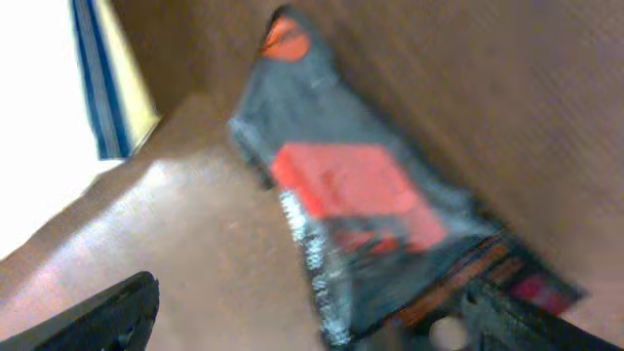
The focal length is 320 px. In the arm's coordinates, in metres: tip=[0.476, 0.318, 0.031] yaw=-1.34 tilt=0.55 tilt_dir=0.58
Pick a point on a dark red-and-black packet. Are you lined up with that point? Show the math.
Dark red-and-black packet: pixel (361, 196)
Spot straight below the gripper: (315, 281)
Error right in the picture ≈ 0.015 m
Error up in the picture ≈ 0.028 m
Picture right, in the arm's axes = (cos(yaw), sin(yaw)) = (cos(-1.34), sin(-1.34)) = (0.229, -0.973)
Picture up, in the arm's axes = (-sin(yaw), cos(yaw)) = (0.973, 0.229)
Move = error right * picture right + error up * picture up = 0.015 * (0.229, -0.973) + 0.028 * (0.973, 0.229) = (0.031, -0.008) m
Goal = tip + move = (0.476, 0.318) + (0.031, -0.008) = (0.507, 0.310) m
Length of the move = sqrt(0.031^2 + (-0.008)^2) = 0.032 m
Lined up (within 0.02 m)? 0.032 >= 0.02, so no
